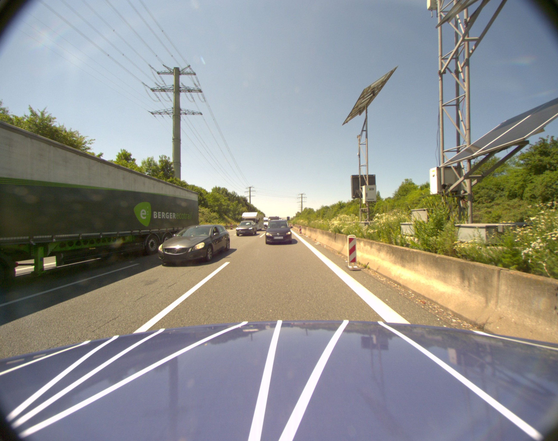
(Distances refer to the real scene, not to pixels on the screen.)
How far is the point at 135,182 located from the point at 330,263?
8998 millimetres

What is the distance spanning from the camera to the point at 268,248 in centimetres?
1167

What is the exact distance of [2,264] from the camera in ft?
15.2

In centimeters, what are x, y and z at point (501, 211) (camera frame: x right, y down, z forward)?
(2566, -126, 2270)

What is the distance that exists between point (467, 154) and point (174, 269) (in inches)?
342

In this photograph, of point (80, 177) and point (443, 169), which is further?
point (80, 177)

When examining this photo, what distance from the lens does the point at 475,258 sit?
305cm

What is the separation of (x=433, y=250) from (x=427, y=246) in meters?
0.14

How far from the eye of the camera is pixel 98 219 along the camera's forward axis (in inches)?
269

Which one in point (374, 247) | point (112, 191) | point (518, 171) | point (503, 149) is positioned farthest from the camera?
point (518, 171)

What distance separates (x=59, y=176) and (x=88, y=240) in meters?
2.06

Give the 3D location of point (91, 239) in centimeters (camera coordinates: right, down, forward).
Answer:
(-630, 58, 654)

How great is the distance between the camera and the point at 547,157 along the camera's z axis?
2144 centimetres

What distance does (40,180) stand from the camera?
204 inches

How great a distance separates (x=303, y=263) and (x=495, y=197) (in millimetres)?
32958

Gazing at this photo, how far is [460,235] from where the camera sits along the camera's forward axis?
11.6ft

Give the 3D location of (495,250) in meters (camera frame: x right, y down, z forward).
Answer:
(3.15, 0.40, 2.87)

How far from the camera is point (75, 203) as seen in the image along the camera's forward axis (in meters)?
6.03

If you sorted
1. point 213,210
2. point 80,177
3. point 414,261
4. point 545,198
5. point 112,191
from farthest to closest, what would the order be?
point 213,210 > point 545,198 > point 112,191 > point 80,177 > point 414,261

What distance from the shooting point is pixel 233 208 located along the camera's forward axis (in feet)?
252

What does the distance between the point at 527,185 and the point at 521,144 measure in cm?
3009

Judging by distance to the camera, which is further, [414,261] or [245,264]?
[245,264]

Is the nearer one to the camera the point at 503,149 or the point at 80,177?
the point at 503,149
